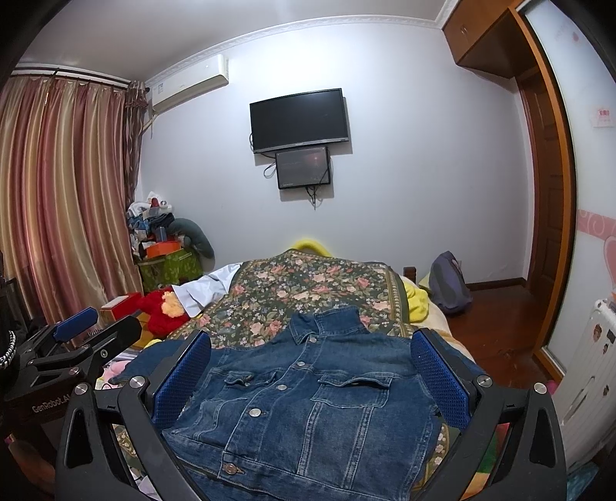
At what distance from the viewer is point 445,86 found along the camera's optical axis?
1331 mm

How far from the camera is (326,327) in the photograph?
0.604 metres

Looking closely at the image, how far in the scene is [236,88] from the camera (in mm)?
1587

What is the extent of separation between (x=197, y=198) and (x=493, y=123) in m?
2.747

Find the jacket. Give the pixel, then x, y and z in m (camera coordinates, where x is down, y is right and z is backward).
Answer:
[308, 409], at (0.216, -0.003, -0.295)

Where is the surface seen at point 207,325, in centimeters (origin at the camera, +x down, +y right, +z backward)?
(21.8, -34.6, -72.0)

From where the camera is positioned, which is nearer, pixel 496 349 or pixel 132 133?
pixel 496 349

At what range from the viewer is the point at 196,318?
0.807 metres

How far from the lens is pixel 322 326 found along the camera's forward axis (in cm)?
61.0

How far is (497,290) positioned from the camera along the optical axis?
5.522 ft

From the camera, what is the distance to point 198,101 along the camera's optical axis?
65.18 inches

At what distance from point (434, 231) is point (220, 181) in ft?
5.984

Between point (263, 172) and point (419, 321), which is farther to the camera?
point (263, 172)

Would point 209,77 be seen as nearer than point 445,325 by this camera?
No

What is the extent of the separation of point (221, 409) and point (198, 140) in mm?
2148

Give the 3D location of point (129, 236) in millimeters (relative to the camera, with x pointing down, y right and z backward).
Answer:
(-210, -1619, -1653)

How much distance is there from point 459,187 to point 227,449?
205.2 cm

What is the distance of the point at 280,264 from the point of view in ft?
3.717
